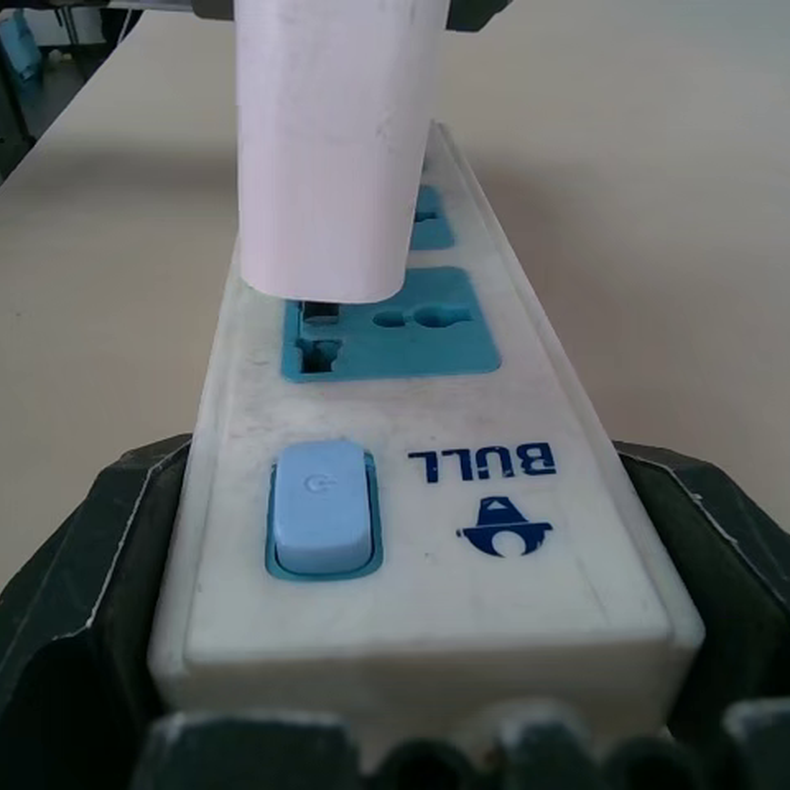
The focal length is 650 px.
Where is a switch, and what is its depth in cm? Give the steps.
Position in the image: (316, 502)
Edges: (272, 512), (369, 503)
Apparent size = √((369 − 272)² + (512 − 503)²) = 97 px
True size ≈ 1.1 cm
Depth = focal length × true size / apparent size = 650 × 1.1 / 97 = 7.4 cm
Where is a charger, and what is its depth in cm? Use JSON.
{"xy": [336, 139], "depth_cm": 7.4}
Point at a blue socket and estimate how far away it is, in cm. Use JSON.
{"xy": [390, 331], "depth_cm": 10.1}
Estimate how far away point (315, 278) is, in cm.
8.8
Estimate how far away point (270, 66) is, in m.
0.072
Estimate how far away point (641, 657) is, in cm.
6.3
